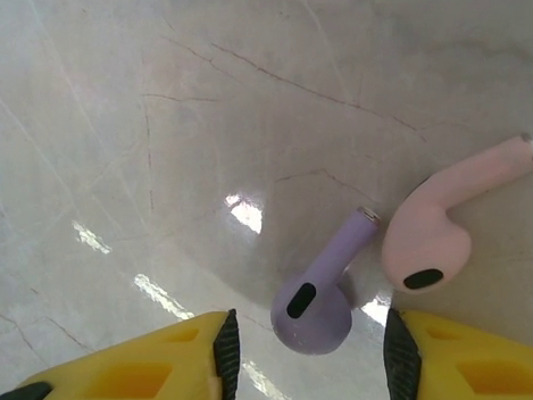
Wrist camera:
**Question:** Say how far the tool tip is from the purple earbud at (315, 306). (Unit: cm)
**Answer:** Around 1.1 centimeters

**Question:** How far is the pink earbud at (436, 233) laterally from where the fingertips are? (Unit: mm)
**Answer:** Right by 23 millimeters

